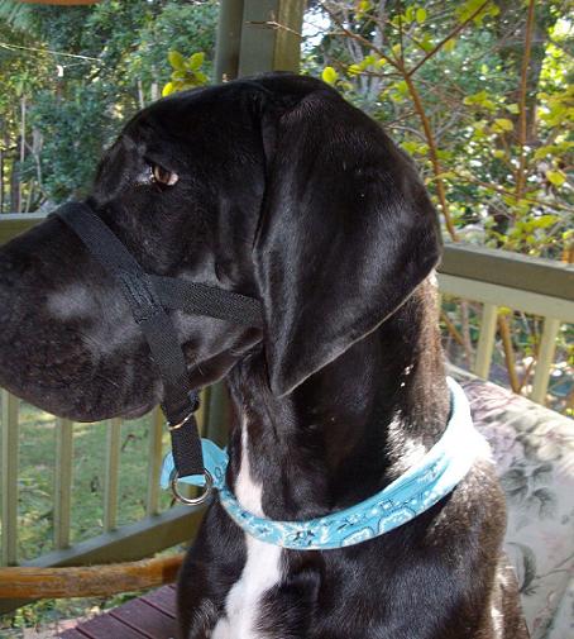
**Question:** Need depth of the halti head collar at 162,329 from the camera. Spell it out.
**Answer:** ninety-six centimetres

